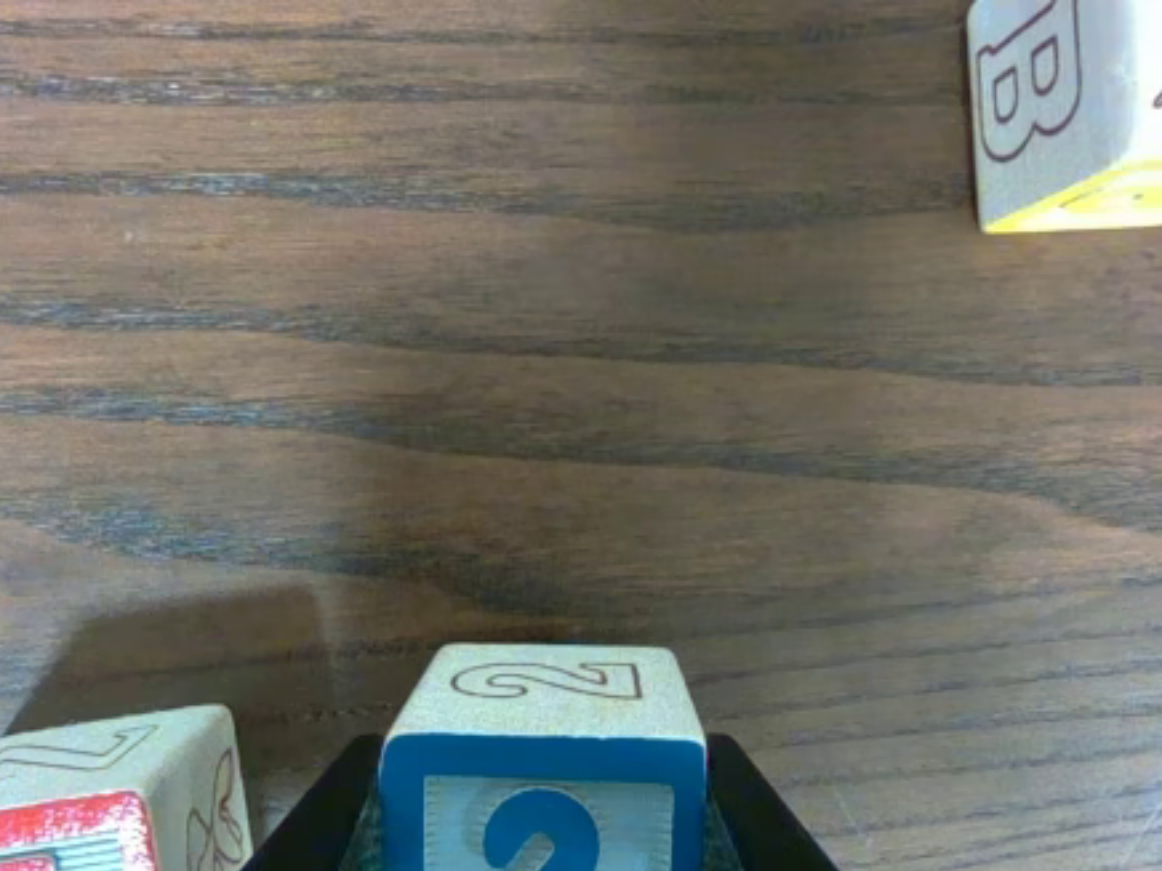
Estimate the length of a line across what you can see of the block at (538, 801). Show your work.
Physical span ≈ 3.0 cm
Edges: (382, 801), (704, 801)
Span in pixels = 704 - 382 = 322 px
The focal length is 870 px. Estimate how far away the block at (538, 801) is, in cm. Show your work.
Distance = focal length * physical span / span in pixels = 870 * 3.0 / 322 = 8.1 cm
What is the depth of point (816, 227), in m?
0.117
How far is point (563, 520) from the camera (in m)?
0.115
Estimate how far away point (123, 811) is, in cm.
8.0
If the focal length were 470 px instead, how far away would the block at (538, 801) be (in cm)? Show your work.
Distance = focal length * physical span / span in pixels = 470 * 3.0 / 322 = 4.4 cm
